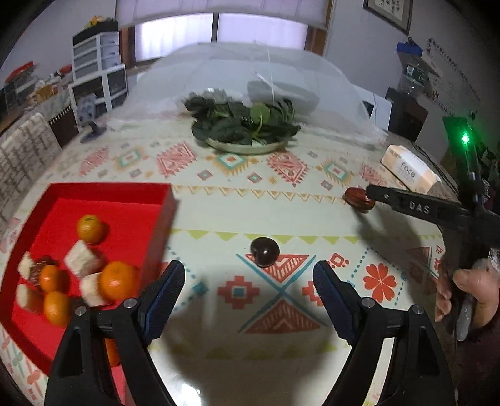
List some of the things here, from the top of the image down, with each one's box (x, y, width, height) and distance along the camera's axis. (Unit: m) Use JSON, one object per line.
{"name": "transparent mesh food cover", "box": [111, 43, 274, 99], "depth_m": 0.402}
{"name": "green leafy vegetable", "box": [184, 96, 116, 49], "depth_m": 0.279}
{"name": "white plate", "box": [205, 138, 82, 17], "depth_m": 0.301}
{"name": "dark round fruit", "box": [343, 187, 32, 26], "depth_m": 0.240}
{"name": "dark round fruit", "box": [250, 237, 30, 30], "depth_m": 0.170}

